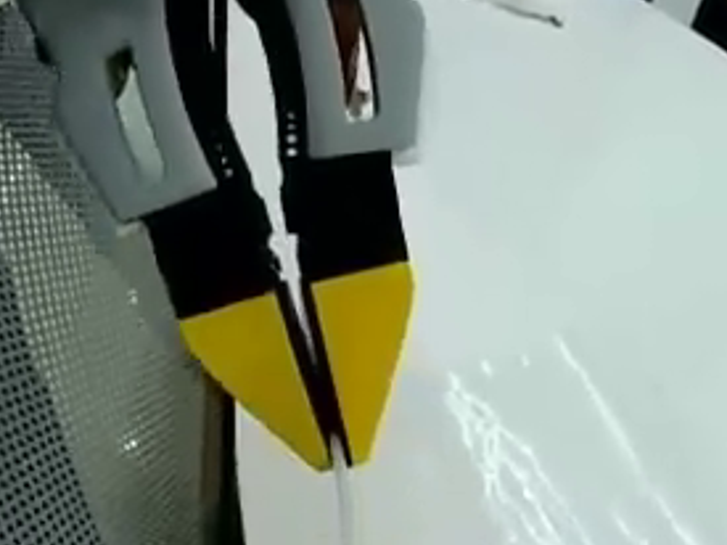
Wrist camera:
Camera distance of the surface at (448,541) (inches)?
I'd say 7.4 in.
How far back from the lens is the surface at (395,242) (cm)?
The surface at (395,242) sits about 11.0 cm away.
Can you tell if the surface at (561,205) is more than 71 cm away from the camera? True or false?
False
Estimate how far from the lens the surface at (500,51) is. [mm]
Roughly 607 mm from the viewpoint.
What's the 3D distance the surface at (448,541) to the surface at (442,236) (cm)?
roughly 17.8 cm
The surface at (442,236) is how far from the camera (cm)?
Close to 32.0 cm.
